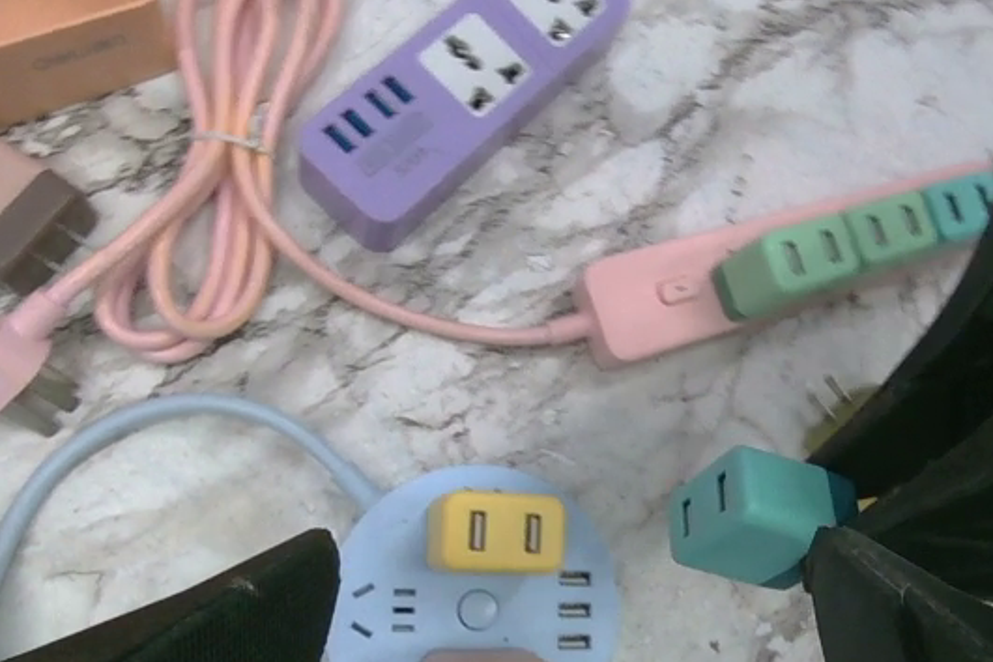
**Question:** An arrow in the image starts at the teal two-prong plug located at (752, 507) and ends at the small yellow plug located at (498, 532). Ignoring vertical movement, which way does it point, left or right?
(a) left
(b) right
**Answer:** (a)

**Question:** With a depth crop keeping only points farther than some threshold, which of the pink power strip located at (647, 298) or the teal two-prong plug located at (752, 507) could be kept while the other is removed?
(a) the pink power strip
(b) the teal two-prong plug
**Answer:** (a)

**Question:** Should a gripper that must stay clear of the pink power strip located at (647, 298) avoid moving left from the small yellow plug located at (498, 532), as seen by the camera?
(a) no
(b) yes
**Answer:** (a)

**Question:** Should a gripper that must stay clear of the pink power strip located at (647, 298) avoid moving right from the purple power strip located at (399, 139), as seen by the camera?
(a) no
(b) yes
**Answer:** (b)

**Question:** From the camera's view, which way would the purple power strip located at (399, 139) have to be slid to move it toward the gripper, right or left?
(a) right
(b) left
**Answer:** (a)

